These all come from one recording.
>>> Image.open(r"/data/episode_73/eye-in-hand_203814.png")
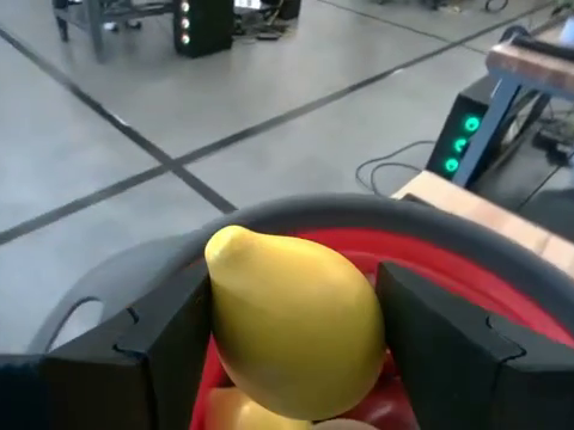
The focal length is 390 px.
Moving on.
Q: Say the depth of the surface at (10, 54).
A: approx. 2.66 m
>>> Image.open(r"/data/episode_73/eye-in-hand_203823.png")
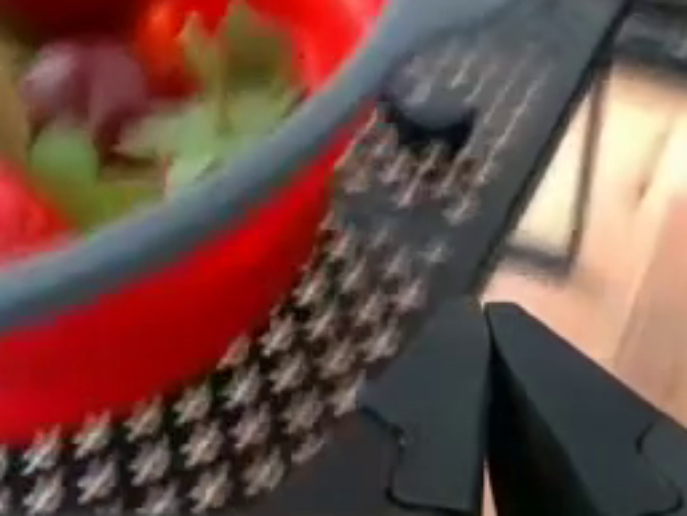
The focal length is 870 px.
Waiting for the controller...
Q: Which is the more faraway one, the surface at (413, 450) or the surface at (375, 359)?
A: the surface at (375, 359)
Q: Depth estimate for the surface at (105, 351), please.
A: approx. 0.16 m
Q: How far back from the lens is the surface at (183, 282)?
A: approx. 0.15 m
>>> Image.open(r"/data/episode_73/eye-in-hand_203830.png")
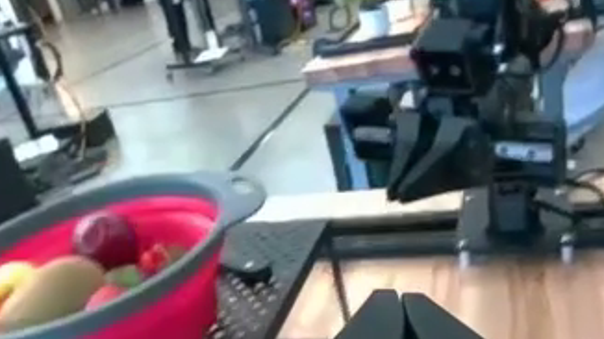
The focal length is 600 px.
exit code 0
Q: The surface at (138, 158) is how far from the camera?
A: approx. 4.02 m
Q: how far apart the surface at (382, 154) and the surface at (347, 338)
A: approx. 0.44 m
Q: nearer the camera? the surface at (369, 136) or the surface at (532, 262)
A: the surface at (369, 136)
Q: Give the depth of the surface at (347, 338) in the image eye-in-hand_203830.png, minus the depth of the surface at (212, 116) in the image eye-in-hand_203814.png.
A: -2.26 m
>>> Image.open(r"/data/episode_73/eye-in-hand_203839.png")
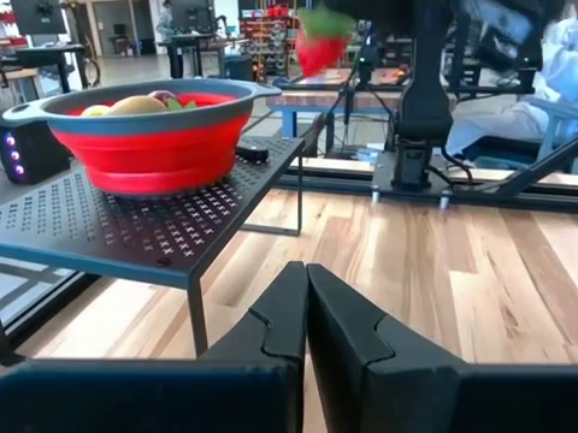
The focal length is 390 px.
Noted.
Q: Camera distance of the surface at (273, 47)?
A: approx. 4.69 m
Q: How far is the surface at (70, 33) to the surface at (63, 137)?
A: approx. 3.96 m
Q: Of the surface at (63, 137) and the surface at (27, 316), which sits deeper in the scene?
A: the surface at (27, 316)
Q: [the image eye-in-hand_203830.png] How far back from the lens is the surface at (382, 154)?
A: approx. 0.51 m
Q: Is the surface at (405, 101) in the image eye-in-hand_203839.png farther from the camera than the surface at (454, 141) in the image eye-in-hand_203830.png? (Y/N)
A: Y
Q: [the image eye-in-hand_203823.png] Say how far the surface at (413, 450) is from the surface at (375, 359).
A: approx. 0.14 m
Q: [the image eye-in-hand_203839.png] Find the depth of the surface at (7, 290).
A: approx. 1.79 m
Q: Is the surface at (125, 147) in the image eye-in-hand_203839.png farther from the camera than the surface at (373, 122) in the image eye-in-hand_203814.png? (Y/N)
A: N
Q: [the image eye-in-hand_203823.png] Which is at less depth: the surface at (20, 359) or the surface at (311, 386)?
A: the surface at (20, 359)
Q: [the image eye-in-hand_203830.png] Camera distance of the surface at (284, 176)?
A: approx. 3.20 m
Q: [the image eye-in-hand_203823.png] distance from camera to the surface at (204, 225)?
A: approx. 0.13 m
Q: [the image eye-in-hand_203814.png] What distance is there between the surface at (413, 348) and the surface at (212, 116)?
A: approx. 2.39 m
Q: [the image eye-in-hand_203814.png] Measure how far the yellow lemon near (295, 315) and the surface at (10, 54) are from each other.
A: approx. 3.47 m
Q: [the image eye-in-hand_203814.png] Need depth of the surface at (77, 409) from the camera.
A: approx. 0.04 m
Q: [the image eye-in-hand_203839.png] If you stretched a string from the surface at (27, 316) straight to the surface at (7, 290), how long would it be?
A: approx. 1.80 m
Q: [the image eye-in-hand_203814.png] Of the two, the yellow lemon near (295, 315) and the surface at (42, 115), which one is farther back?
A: the surface at (42, 115)
